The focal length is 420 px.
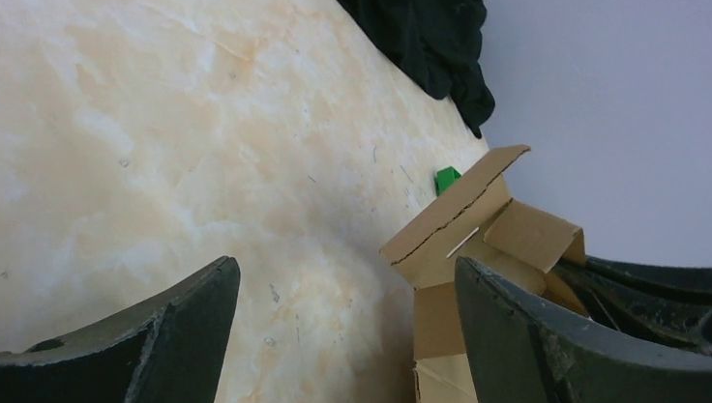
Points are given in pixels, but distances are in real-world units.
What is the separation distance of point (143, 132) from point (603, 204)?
773 mm

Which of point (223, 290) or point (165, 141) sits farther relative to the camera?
point (165, 141)

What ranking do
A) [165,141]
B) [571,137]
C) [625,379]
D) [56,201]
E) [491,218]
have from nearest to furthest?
[625,379], [56,201], [165,141], [491,218], [571,137]

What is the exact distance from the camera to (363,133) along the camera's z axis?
0.369 m

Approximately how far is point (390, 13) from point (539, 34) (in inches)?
15.38

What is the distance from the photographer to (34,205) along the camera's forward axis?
145 mm

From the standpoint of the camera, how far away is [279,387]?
20.4 centimetres

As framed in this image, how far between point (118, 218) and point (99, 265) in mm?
21

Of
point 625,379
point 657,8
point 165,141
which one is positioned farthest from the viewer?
point 657,8

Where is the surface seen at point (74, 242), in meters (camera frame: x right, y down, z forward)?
(-0.105, 0.015, 0.151)

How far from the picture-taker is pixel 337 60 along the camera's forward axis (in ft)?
1.234

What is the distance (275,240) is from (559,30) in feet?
2.222

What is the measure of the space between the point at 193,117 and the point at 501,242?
0.194m

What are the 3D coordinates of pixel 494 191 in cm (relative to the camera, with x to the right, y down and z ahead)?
(8.5, -0.6, 25.9)

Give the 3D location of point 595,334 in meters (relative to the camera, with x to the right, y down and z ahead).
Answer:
(0.046, 0.026, 0.080)

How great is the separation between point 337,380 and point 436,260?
9.3 cm

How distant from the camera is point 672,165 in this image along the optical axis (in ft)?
2.243

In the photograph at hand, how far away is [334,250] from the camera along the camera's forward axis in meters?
0.279

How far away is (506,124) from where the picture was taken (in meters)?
0.781

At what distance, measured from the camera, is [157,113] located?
0.657ft

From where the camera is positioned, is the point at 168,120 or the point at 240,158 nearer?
the point at 168,120

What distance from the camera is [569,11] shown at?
2.263 ft
